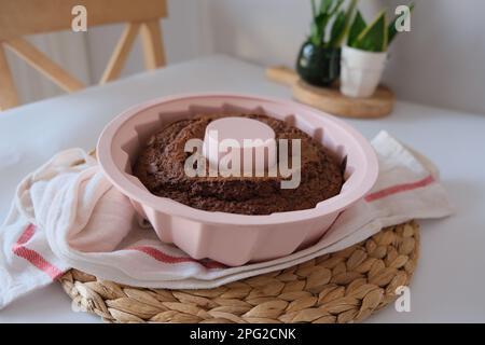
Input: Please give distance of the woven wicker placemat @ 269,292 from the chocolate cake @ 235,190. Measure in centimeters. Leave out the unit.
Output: 10.8
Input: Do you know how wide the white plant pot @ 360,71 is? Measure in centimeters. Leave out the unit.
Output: 6.9
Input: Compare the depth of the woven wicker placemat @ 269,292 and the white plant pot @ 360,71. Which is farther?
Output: white plant pot
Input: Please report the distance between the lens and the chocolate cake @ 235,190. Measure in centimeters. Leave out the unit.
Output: 75.5
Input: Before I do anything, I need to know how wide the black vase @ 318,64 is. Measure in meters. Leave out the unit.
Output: 0.068
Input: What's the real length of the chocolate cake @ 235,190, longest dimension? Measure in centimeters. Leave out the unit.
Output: 21.6
